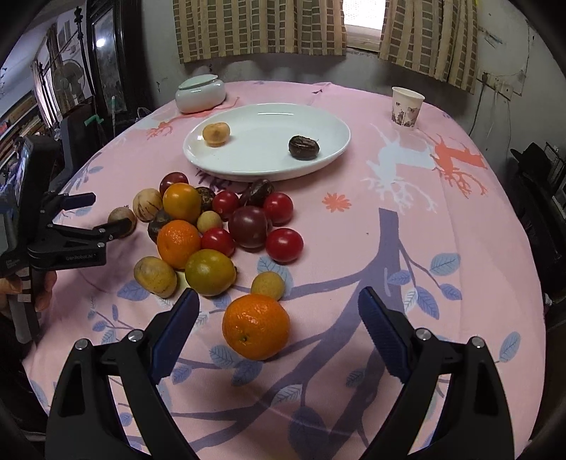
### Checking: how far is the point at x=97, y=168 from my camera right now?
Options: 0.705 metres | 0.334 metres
0.334 metres

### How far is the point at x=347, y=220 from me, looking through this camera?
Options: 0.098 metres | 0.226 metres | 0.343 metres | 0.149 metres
0.226 metres

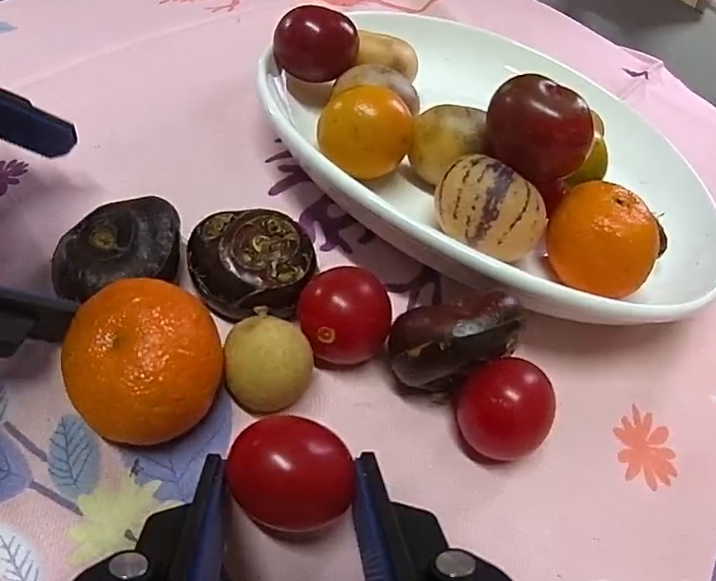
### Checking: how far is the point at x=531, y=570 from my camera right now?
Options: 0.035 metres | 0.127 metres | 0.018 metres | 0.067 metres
0.127 metres

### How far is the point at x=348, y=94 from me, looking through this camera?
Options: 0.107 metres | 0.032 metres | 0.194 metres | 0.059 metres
0.194 metres

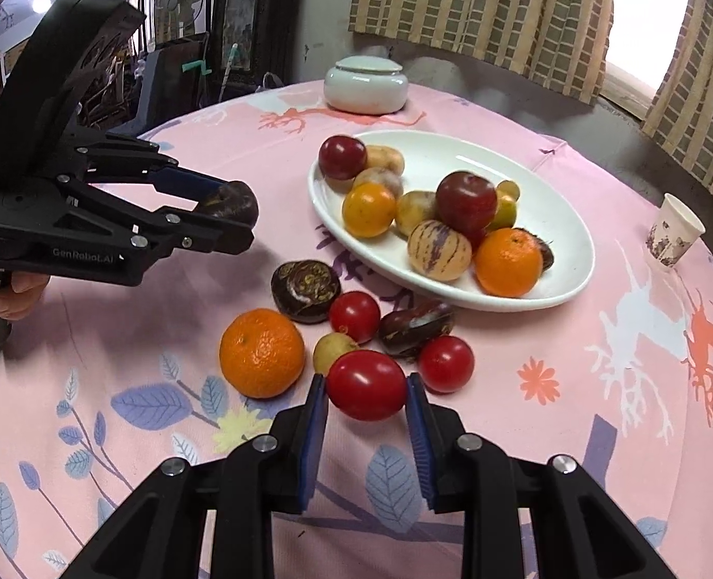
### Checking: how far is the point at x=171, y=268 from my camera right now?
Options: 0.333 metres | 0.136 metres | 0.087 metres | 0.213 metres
0.213 metres

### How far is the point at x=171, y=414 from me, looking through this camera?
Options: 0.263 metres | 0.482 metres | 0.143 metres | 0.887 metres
0.143 metres

